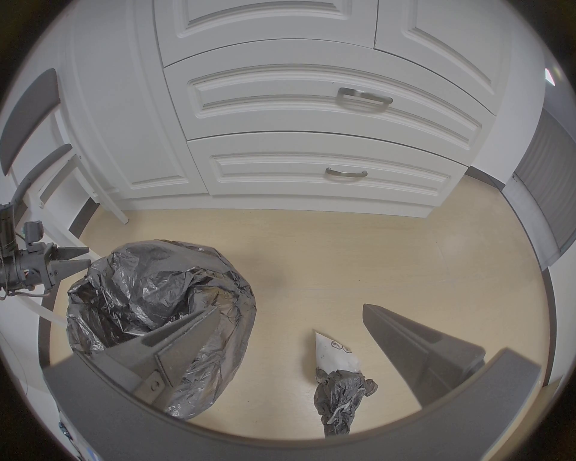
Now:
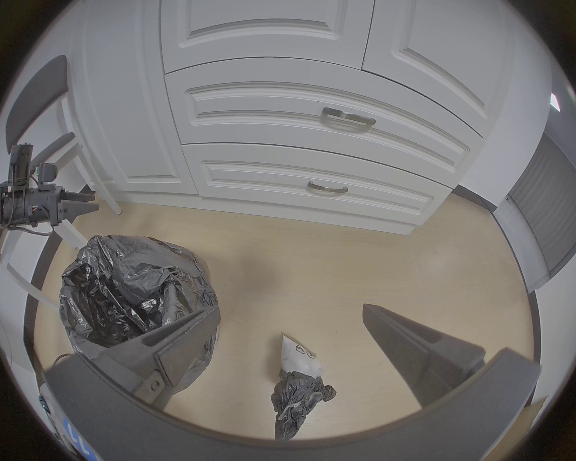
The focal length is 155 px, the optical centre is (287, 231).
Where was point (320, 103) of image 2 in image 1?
[335, 84]
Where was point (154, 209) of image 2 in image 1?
[162, 214]
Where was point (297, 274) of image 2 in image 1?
[322, 266]
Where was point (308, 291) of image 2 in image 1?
[335, 283]
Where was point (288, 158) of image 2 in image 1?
[303, 144]
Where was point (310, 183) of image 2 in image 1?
[327, 169]
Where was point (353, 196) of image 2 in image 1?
[372, 180]
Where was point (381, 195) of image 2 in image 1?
[400, 177]
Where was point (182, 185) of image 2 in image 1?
[190, 185]
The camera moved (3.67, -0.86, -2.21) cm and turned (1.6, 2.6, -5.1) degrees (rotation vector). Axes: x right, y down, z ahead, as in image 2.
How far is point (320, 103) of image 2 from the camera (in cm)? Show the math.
Match in image 1: (335, 84)
Lens distortion: too large to triangulate
Depth by eye ≈ 24.4 cm
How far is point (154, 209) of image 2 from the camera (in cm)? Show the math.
Match in image 1: (162, 214)
Lens distortion: too large to triangulate
Depth by eye ≈ 52.6 cm
